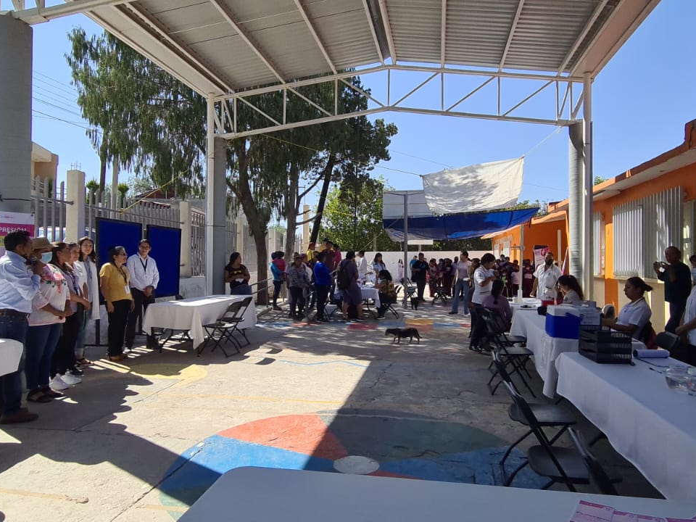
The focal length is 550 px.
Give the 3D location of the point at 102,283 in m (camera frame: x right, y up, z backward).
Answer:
(-3.07, -0.28, -6.84)

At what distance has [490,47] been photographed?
8.89 meters

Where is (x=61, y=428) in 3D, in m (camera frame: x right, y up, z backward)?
(-2.26, -1.33, -4.32)

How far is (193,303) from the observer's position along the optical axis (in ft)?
25.2

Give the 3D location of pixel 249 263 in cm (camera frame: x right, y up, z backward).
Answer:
(-315, -8, -1755)

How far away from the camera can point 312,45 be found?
894 cm

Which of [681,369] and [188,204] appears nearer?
[681,369]

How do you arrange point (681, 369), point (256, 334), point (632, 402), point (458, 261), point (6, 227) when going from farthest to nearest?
1. point (458, 261)
2. point (256, 334)
3. point (6, 227)
4. point (681, 369)
5. point (632, 402)

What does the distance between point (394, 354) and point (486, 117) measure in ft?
15.6

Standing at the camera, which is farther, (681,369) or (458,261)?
(458,261)

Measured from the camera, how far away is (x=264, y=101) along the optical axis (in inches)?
508

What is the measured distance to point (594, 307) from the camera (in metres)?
4.88

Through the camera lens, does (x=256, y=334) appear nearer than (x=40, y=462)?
No

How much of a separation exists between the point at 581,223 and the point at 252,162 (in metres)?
8.22

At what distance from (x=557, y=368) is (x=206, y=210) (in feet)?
26.1

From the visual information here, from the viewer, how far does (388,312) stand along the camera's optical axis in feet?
44.1

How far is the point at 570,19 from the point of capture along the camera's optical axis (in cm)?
792

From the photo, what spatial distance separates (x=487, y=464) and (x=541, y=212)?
23473mm

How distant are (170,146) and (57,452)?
10.5 metres

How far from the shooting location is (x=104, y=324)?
8212 mm

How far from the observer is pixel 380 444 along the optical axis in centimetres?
401

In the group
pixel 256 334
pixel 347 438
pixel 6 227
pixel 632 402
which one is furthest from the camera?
pixel 256 334

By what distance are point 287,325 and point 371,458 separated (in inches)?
283
